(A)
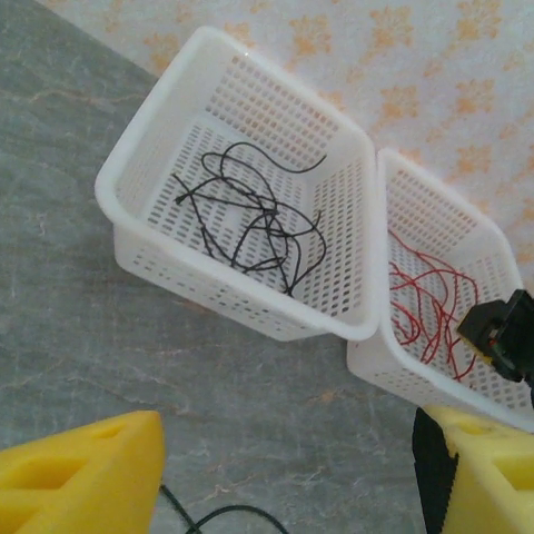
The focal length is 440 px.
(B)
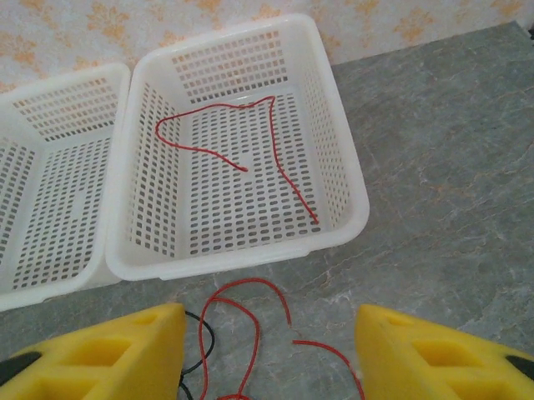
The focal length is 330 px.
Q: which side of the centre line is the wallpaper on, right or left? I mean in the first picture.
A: right
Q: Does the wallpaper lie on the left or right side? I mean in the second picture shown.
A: left
